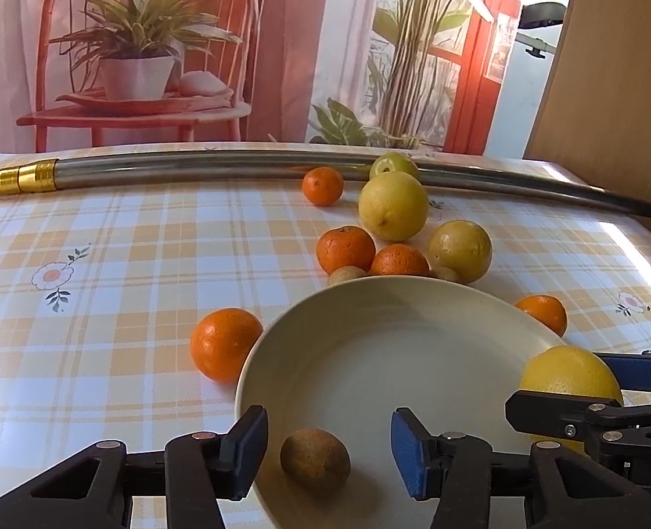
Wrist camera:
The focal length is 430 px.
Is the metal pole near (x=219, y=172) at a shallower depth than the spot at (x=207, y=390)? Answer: no
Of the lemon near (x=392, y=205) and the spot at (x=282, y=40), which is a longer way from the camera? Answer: spot at (x=282, y=40)
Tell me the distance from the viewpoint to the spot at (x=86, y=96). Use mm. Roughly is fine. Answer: 684
